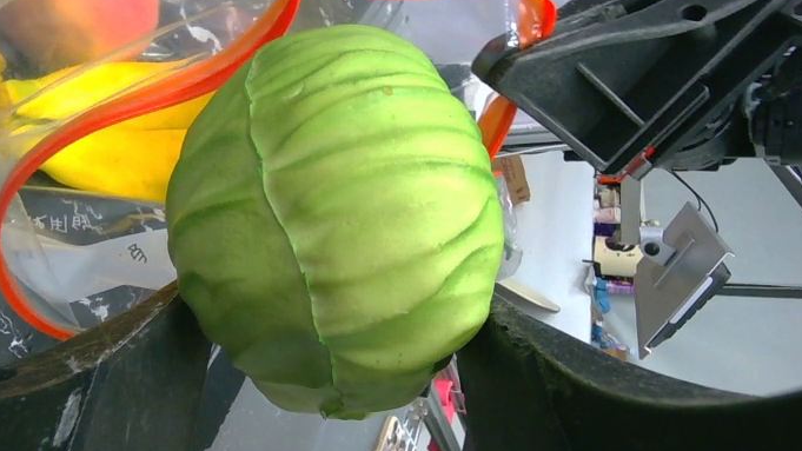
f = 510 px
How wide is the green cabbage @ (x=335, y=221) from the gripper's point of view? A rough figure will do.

Around 7 cm.

